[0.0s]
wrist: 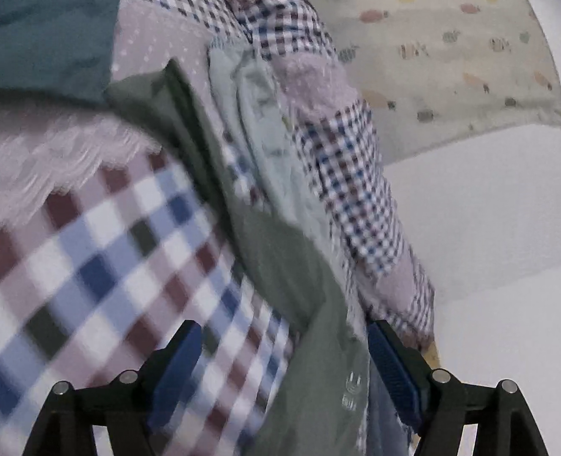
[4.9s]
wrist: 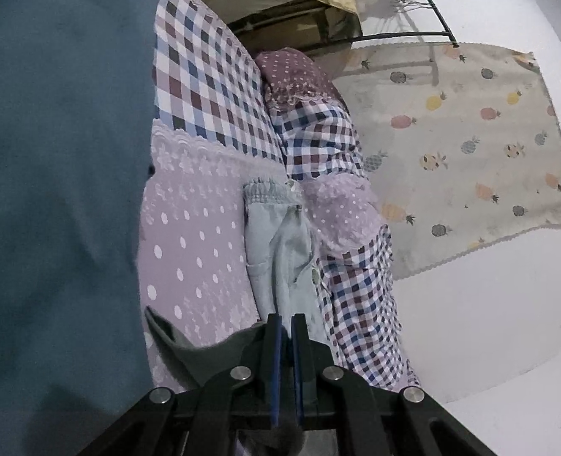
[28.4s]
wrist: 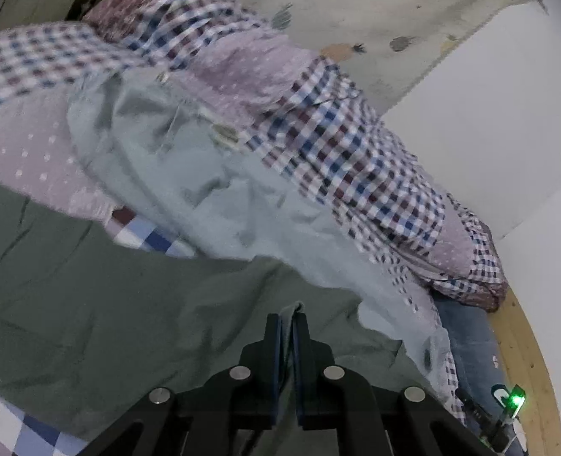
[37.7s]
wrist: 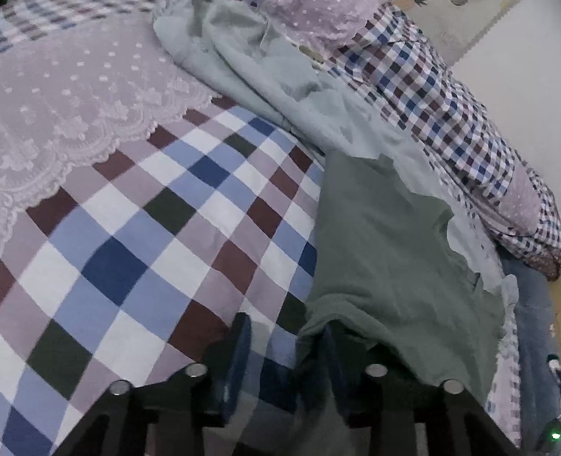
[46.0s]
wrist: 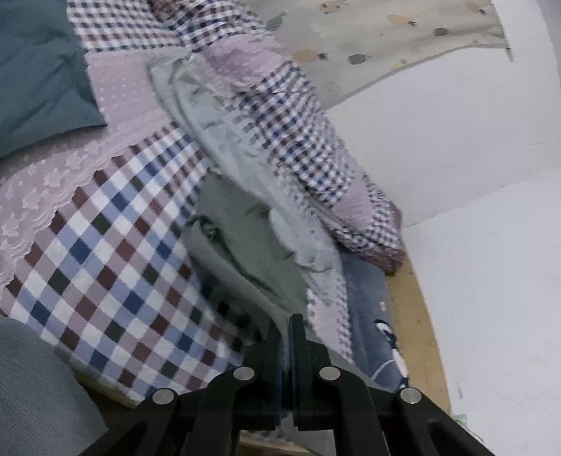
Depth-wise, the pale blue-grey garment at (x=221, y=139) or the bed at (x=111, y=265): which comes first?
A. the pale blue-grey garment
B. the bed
B.
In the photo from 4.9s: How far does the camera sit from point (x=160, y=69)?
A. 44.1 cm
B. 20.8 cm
B.
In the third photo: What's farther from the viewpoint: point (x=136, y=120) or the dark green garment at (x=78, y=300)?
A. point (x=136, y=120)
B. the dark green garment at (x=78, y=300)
A.
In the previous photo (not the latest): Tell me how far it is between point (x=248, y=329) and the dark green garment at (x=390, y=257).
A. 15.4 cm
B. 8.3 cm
A.
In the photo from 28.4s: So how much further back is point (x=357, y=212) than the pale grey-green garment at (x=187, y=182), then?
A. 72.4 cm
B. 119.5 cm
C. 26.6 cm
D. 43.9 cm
D.
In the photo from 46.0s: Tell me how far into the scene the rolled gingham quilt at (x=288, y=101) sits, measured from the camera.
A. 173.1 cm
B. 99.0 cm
B.
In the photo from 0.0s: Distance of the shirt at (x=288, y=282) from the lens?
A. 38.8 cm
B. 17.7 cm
A.
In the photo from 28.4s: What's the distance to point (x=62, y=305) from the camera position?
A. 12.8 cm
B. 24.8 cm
A.
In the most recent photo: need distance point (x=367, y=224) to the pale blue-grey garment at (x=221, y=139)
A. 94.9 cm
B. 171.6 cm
A.
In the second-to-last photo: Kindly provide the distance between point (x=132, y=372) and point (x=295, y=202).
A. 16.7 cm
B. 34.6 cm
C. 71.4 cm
A.
